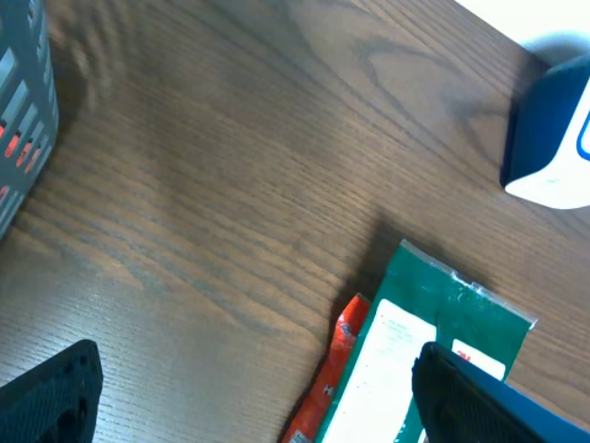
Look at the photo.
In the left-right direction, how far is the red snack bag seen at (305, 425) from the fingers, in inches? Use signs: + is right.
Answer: 1.4
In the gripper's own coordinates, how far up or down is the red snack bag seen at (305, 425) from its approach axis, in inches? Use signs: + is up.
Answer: -7.2
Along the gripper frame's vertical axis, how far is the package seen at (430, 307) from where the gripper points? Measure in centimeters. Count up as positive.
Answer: -11.2
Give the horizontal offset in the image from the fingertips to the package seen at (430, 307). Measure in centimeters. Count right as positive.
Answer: 12.9
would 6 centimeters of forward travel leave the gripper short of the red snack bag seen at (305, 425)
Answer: yep
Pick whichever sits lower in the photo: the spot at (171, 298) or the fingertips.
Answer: the fingertips
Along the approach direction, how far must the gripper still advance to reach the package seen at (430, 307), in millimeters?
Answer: 164
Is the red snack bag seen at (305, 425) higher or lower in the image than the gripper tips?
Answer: lower
